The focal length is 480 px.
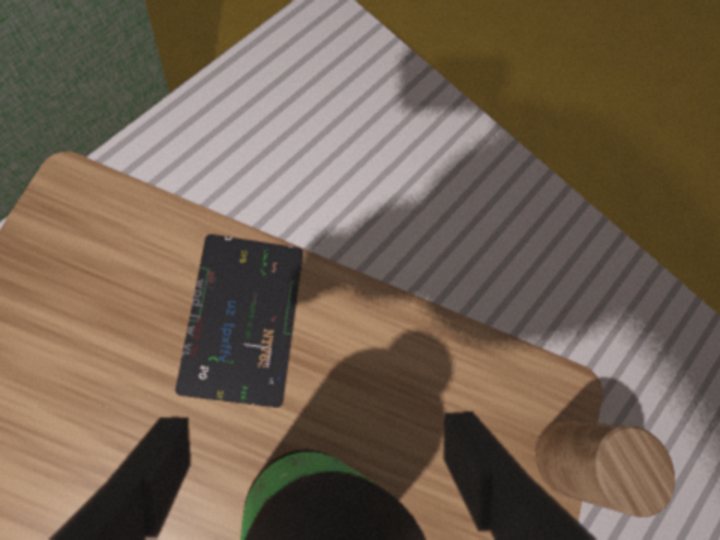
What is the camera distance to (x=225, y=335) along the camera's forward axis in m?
0.244

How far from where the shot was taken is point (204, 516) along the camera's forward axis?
22.1 centimetres

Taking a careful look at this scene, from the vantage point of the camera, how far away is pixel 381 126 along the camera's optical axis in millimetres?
299

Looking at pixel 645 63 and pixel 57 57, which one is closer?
pixel 57 57

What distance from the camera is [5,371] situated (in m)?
0.218

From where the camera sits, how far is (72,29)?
502 millimetres

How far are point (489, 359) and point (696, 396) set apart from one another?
0.408 ft

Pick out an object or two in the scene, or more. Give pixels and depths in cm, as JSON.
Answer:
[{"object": "card", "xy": [240, 323], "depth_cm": 24.8}, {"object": "cylinder", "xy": [608, 467], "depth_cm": 21.8}]

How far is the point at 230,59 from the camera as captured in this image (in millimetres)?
290

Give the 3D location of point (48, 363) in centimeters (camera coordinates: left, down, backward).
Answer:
(15.1, 4.6, -22.3)

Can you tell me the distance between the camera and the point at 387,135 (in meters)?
0.298

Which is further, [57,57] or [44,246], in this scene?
[57,57]

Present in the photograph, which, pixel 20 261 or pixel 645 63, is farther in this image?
pixel 645 63

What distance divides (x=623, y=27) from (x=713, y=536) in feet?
5.034

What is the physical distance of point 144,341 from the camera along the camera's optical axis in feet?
0.773

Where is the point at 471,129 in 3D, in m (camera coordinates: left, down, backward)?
(-0.070, -0.088, -0.312)

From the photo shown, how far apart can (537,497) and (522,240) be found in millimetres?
226

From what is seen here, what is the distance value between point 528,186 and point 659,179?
3.997 ft
